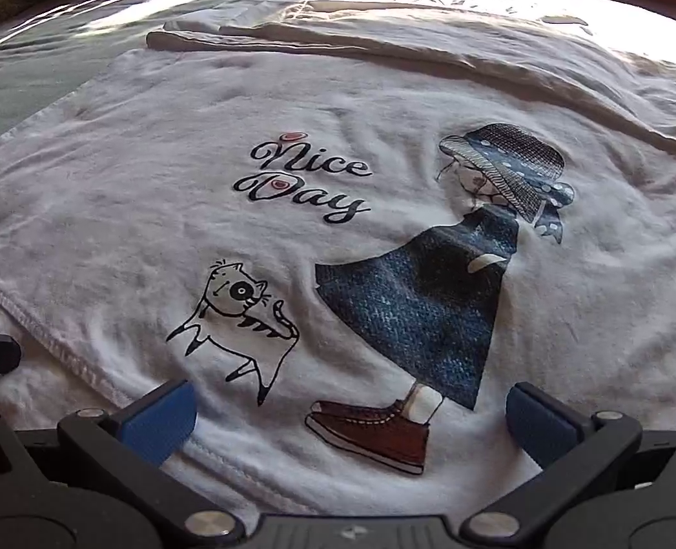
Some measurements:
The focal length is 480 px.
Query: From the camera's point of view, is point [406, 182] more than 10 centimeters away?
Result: yes
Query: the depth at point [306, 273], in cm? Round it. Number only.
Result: 18
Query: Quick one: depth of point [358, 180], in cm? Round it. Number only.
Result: 22
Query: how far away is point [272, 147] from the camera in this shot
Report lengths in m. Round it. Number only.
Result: 0.24
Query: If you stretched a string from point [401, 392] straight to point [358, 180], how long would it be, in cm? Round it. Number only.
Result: 11
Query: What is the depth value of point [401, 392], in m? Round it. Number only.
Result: 0.15
